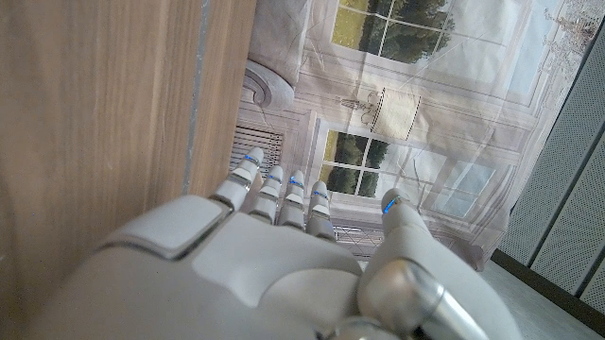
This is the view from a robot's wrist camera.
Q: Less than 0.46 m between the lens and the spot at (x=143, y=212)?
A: yes
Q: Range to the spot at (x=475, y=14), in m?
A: approximately 0.475 m
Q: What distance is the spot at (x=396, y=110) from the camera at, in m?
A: approximately 0.568 m
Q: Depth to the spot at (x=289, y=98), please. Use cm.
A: approximately 54.8 cm
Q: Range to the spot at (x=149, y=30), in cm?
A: approximately 16.9 cm
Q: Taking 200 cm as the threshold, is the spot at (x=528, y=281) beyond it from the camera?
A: no
